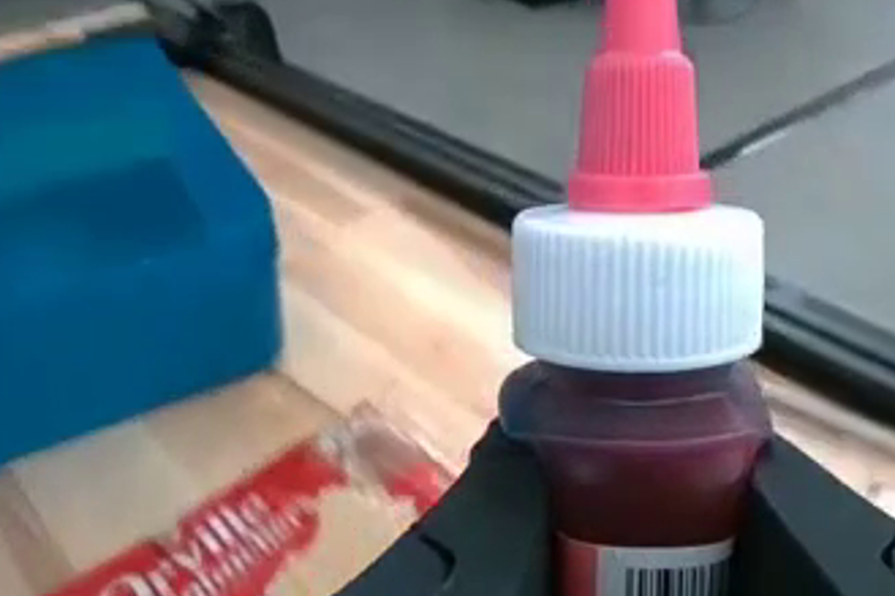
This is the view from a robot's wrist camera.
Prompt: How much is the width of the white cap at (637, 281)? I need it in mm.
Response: Approx. 15 millimetres

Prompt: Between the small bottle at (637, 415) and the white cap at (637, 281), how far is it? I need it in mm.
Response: Approx. 13 millimetres

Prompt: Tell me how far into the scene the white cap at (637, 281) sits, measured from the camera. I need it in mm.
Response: Approx. 84 millimetres

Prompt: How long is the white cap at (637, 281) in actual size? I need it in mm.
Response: Approx. 25 millimetres

